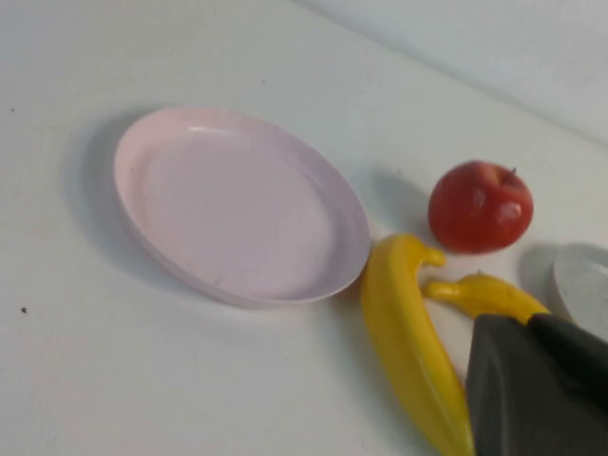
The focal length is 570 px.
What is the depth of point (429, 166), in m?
0.559
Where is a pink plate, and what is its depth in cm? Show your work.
Position in the image: (243, 211)
Edges: (122, 139), (355, 277)
Apparent size = sqrt((355 - 122)^2 + (277 - 139)^2) = 271 px
True size: about 18.0 cm
Distance from the camera = focal length * true size / apparent size = 570 * 18.0 / 271 = 37.9 cm
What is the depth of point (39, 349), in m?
0.280
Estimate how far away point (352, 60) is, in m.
0.663
